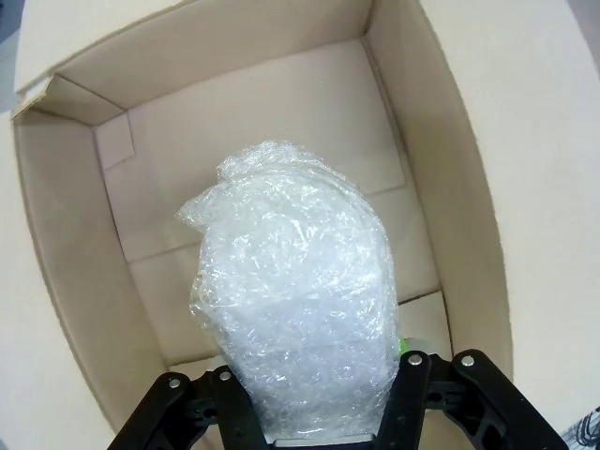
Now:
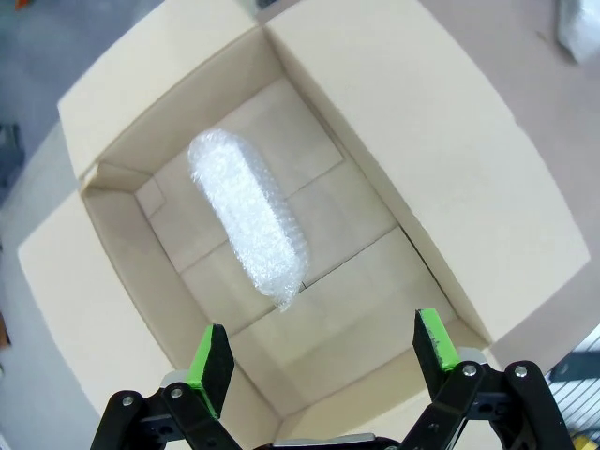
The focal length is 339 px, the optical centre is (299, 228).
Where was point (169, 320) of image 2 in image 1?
[103, 340]
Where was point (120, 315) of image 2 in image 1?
[34, 325]
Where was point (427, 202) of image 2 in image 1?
[528, 307]
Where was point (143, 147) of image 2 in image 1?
[128, 69]
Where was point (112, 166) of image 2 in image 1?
[73, 85]
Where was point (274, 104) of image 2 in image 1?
[335, 72]
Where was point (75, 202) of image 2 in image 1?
[4, 128]
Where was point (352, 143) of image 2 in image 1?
[451, 181]
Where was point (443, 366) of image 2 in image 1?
on the gripper
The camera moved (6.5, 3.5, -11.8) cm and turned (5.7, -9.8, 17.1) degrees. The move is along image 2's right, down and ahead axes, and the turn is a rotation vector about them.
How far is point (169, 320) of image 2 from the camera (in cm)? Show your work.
Same point in image 1: (103, 340)
Lens distortion: too large to triangulate
Estimated depth ≈ 32.4 cm
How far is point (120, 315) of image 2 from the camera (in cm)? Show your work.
Same point in image 1: (34, 325)
Lens distortion: too large to triangulate
Estimated depth ≈ 29.4 cm
